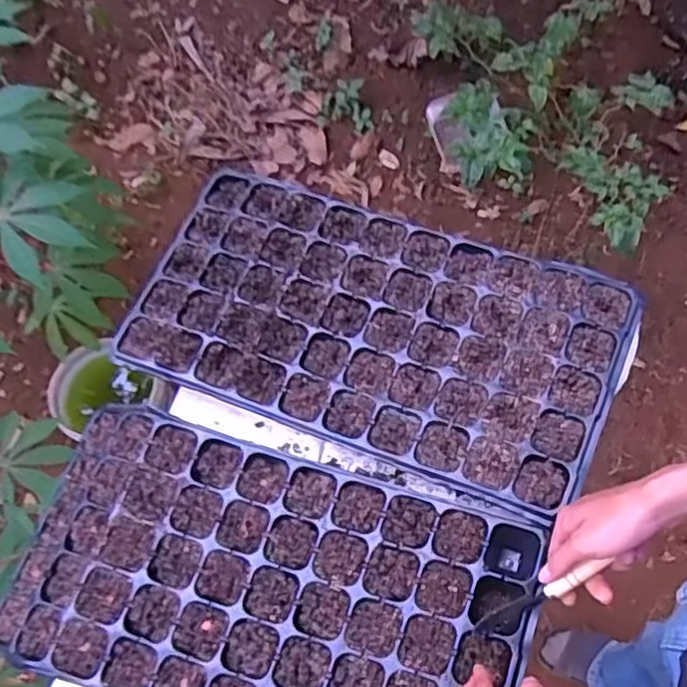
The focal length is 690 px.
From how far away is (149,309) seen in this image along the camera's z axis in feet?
2.73

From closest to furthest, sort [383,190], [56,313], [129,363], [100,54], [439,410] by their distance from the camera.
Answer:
[439,410] < [129,363] < [56,313] < [383,190] < [100,54]

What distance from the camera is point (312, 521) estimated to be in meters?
0.68

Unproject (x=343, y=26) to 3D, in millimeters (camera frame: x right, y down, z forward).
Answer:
(13, -822, 1960)

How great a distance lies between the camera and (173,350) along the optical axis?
79.5cm

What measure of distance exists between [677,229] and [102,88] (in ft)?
5.03

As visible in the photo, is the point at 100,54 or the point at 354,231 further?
the point at 100,54

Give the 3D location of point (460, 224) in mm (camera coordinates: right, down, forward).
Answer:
(295, -289, 1749)

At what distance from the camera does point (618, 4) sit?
6.103 ft

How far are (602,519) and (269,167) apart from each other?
5.025ft

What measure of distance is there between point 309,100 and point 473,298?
129.1cm

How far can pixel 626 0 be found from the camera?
1.85 meters

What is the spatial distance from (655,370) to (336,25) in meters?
1.22

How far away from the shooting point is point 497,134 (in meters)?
1.09

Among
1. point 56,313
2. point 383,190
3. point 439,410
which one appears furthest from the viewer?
point 383,190

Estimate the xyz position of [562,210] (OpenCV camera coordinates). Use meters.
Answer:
(0.538, -0.321, 1.699)

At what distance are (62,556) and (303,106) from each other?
143.9 centimetres

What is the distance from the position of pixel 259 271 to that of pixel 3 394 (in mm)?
1042

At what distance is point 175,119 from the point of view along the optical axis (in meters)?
1.92

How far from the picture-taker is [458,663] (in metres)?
0.59

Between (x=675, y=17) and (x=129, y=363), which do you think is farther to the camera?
(x=675, y=17)

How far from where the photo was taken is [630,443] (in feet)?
4.85

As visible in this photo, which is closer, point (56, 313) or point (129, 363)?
point (129, 363)
